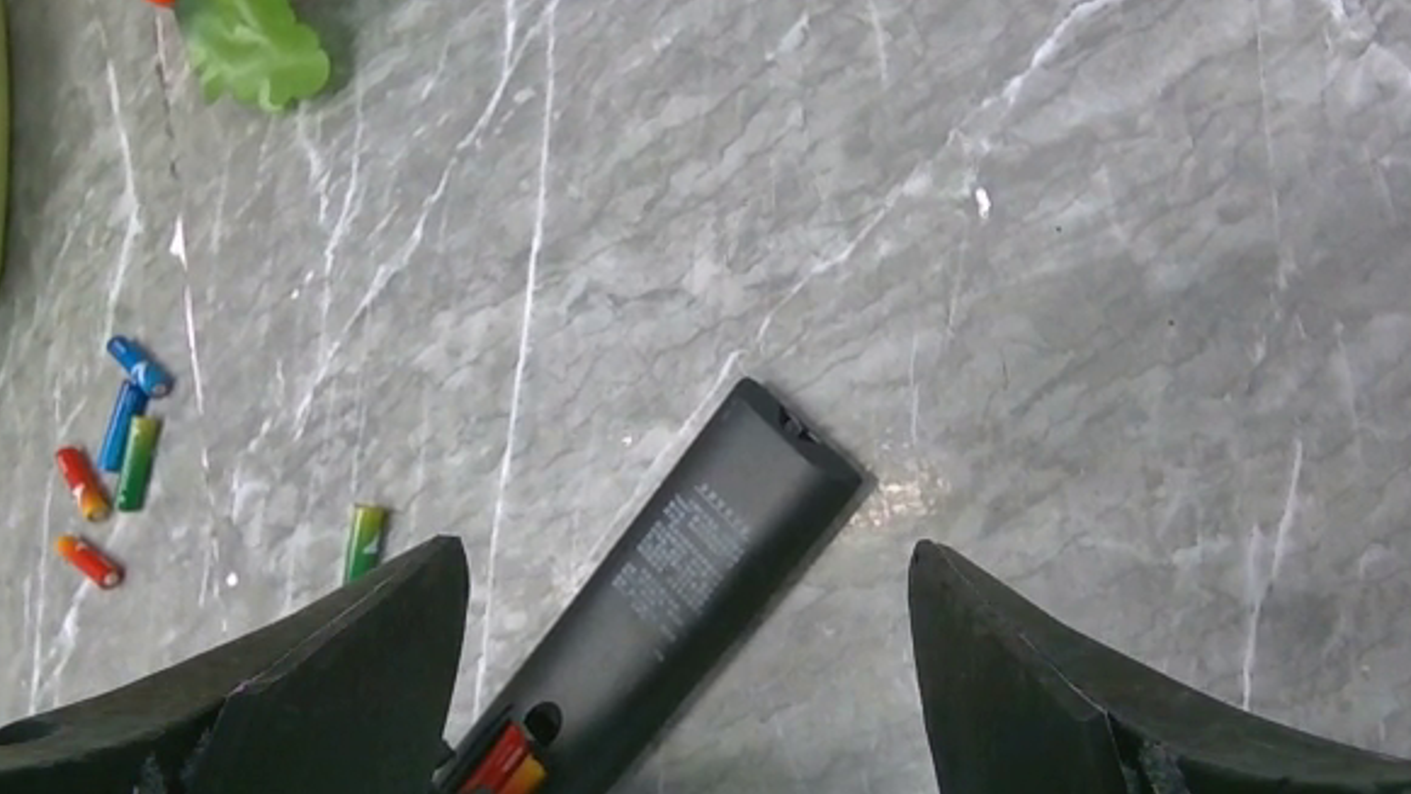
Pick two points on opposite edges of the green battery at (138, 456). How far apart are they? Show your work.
Actual size ≈ 4.3 cm
Endpoints: (128, 510), (146, 417)
Apparent size = sqrt((146 - 128)^2 + (510 - 417)^2) = 95 px
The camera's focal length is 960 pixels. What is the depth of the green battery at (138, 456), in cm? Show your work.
Distance = focal length * actual size / apparent size = 960 * 4.3 / 95 = 43.5 cm
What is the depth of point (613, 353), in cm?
31.5
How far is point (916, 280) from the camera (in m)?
0.268
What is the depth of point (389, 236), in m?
0.371
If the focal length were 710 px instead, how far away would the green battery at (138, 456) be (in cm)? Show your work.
Distance = focal length * actual size / apparent size = 710 * 4.3 / 95 = 32.1 cm
